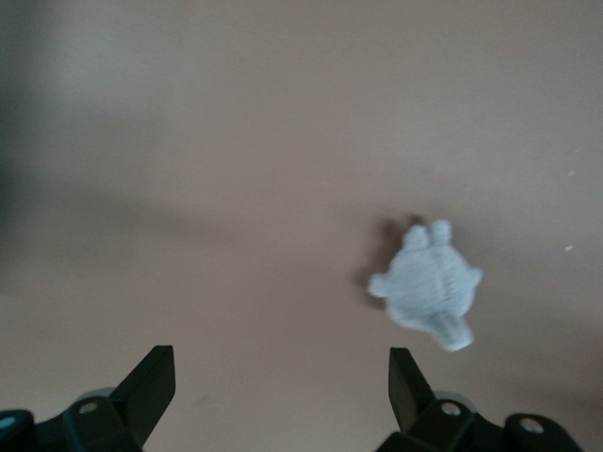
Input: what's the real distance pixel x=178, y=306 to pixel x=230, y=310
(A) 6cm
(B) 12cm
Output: A
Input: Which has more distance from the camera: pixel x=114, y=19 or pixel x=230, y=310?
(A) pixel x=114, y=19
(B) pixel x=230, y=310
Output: B
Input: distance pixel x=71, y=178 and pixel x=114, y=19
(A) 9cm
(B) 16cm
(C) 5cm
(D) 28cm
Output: B
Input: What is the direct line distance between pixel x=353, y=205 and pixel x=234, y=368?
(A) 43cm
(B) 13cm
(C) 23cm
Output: C
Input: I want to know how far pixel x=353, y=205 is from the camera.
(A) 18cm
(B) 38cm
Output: B
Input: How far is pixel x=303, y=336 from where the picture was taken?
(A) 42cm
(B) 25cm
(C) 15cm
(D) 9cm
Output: A
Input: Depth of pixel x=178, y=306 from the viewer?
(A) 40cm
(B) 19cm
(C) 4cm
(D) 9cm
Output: A
